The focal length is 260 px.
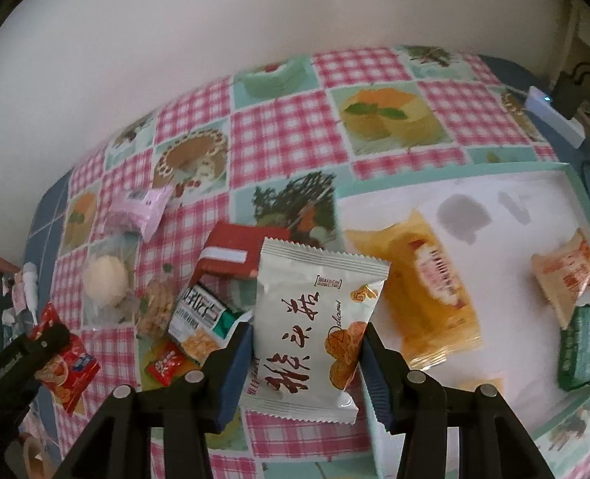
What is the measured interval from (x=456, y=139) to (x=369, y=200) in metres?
0.134

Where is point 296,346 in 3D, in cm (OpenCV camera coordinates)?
(0.0, 4.5, 10.2)

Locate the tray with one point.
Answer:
(580,176)

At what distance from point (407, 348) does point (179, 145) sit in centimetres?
32.7

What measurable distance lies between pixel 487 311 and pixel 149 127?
0.458m

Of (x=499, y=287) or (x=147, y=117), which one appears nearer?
(x=499, y=287)

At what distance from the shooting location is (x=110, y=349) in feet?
0.675

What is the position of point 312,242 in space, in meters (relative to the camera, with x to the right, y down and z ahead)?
(0.014, 0.002, 0.204)

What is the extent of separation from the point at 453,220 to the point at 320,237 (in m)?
0.112

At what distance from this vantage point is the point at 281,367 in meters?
0.102

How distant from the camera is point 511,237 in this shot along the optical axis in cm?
16.2

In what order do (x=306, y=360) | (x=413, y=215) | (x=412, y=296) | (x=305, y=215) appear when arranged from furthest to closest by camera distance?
1. (x=305, y=215)
2. (x=413, y=215)
3. (x=412, y=296)
4. (x=306, y=360)

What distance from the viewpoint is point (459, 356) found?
0.139 m

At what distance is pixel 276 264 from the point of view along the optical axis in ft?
0.379

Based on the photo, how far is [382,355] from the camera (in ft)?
0.274

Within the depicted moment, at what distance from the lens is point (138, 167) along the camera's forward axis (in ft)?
0.981

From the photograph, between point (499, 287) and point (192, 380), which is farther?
point (499, 287)

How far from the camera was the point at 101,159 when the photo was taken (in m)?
0.330
